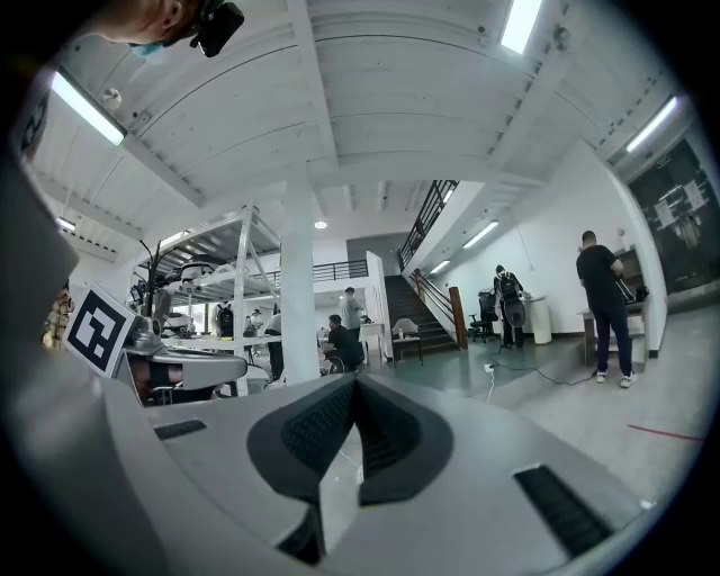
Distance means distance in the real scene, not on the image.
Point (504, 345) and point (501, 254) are 1.79 m apart.
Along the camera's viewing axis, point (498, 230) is 2.74 m out.
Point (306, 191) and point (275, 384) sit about 1.69 m from each other.
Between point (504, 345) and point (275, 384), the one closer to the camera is point (275, 384).
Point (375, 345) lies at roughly 4.10 m from the camera.
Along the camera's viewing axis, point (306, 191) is 1.46 m out.
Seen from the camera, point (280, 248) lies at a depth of 1.45 m.
